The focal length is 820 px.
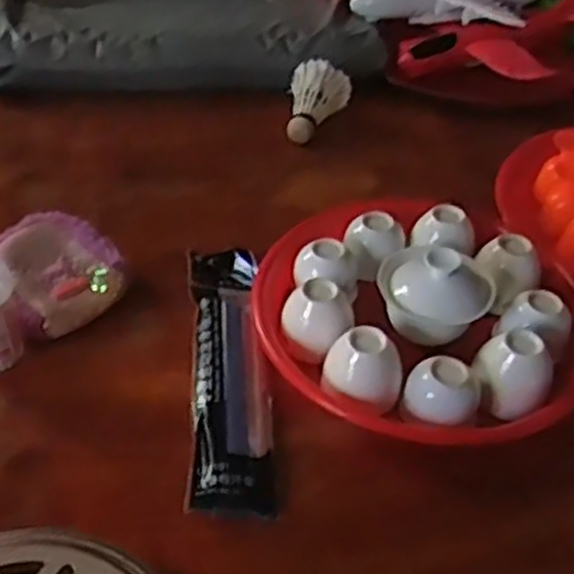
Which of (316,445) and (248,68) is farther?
(248,68)

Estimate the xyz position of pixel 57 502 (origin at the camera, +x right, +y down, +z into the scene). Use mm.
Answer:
(-145, 137, 508)

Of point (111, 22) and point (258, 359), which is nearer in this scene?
point (258, 359)

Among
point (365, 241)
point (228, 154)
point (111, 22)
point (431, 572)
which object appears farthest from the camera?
point (111, 22)

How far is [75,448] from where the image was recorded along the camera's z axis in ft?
1.78

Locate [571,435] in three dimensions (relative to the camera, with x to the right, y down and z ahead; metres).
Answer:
(0.192, 0.101, 0.566)

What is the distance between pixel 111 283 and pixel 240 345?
117 mm

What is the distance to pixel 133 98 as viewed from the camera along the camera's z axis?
2.923ft

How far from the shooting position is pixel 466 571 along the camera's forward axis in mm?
506

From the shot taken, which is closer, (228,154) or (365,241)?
(365,241)

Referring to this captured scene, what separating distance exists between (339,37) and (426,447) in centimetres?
51.5

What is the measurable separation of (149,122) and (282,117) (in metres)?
0.14

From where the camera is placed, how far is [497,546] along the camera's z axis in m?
0.51

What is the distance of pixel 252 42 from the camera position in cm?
88.3

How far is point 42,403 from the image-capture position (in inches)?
22.61

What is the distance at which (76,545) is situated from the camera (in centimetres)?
34.7

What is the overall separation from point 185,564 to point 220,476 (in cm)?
6.0

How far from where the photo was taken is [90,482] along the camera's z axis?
520 millimetres

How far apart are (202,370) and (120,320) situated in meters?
0.09

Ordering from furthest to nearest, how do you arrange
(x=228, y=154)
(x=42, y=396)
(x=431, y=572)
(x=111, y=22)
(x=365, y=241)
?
(x=111, y=22) → (x=228, y=154) → (x=365, y=241) → (x=42, y=396) → (x=431, y=572)

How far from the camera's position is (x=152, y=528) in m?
0.49

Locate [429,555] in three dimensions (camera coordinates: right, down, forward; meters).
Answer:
(0.089, 0.167, 0.510)

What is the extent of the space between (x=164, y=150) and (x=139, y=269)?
7.38 inches
